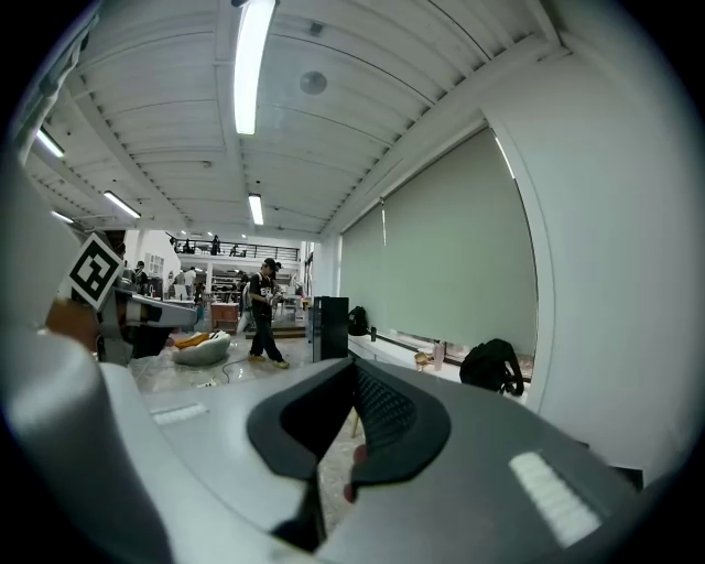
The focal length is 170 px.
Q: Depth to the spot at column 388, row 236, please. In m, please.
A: 1.285 m
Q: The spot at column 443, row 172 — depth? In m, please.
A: 0.828 m
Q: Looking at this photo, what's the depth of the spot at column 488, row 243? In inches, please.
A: 25.1 in
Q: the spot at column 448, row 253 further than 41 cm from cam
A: yes
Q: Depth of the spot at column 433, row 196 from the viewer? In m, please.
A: 0.902 m
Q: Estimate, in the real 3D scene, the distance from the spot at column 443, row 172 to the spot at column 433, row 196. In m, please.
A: 0.161 m
